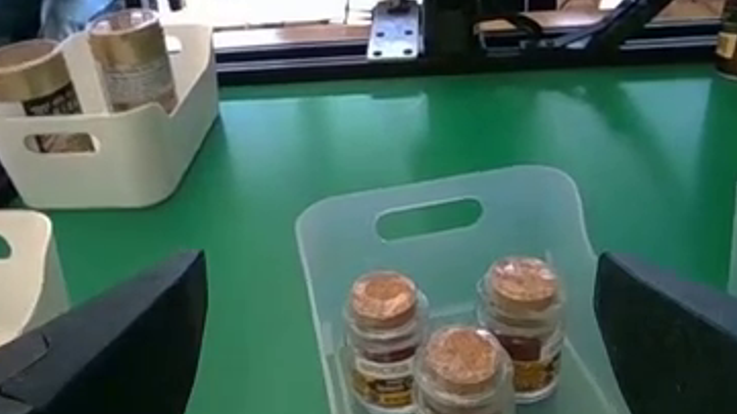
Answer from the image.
The surface at (646, 286) lies at roughly 3.7 inches from the camera.
Measured in 3D, the distance from the surface at (295, 72) to the surface at (621, 166) is 12.8 inches.
The depth at the surface at (617, 41) is 25.0 inches.
The estimated depth of the surface at (472, 231) from the camera is 13.3 inches.
